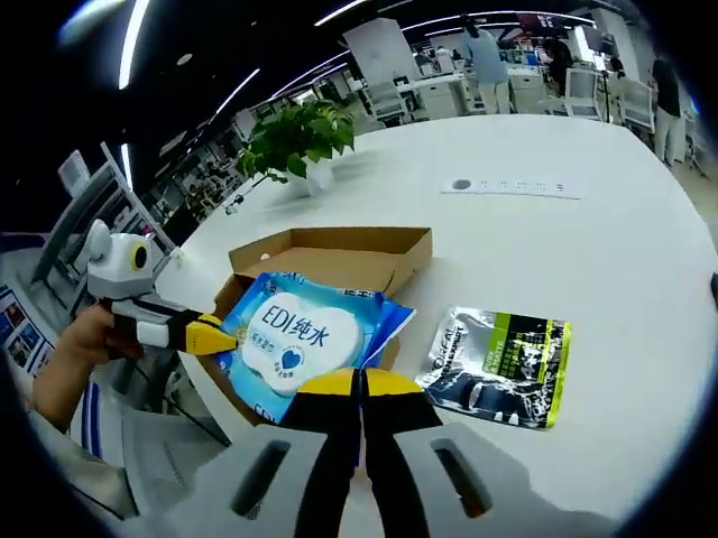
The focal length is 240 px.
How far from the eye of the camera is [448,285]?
0.972ft

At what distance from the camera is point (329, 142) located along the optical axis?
60.4cm

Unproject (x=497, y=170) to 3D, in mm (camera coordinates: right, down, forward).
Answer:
(298, -204, 422)

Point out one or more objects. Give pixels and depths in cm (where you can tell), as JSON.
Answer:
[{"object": "dark pouch", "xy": [499, 364], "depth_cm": 19.7}, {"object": "white table", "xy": [606, 224]}]

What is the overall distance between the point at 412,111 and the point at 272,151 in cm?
319.3

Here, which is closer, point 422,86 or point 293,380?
point 293,380

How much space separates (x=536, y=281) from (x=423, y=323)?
157 mm

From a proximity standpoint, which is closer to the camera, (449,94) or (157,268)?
(157,268)

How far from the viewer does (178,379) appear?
1453 millimetres

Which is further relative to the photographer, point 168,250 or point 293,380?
point 168,250

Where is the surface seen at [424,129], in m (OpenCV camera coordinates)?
(0.250, -0.526, 0.787)

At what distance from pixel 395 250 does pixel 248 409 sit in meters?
0.289

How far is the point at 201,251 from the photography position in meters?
0.918

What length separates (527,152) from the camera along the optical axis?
1.397ft

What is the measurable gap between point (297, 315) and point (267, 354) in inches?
1.51

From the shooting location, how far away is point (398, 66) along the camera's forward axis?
3.825m

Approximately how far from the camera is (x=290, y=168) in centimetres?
55.6

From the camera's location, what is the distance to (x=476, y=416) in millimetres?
173
